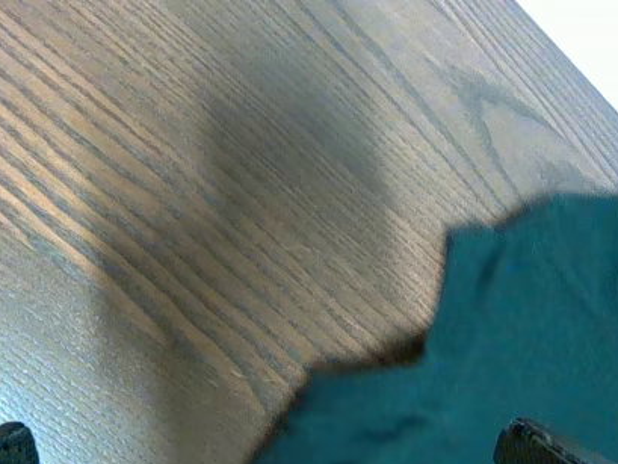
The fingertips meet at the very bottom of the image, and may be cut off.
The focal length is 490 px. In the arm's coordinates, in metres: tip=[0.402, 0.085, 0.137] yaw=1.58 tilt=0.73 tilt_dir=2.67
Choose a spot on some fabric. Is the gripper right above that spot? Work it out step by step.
Fabric: pixel (574, 301)
Going straight down, the gripper lands at: (147, 394)
Offset right in the image ≈ 0.288 m
Offset up in the image ≈ 0.058 m
Image right, in the arm's axes = (cos(yaw), sin(yaw)) = (cos(1.58), sin(1.58)) = (-0.009, 1.000)
Image up, in the arm's axes = (-sin(yaw), cos(yaw)) = (-1.000, -0.009)
Move = offset right × image right + offset up × image up = 0.288 × (-0.009, 1.000) + 0.058 × (-1.000, -0.009) = (-0.061, 0.287) m
Target = tip + move = (0.402, 0.085) + (-0.061, 0.287) = (0.341, 0.372) m
Distance to move = √((-0.061)² + 0.287²) = 0.293 m
Lined up (within 0.02 m)? 0.293 ≥ 0.02, so no
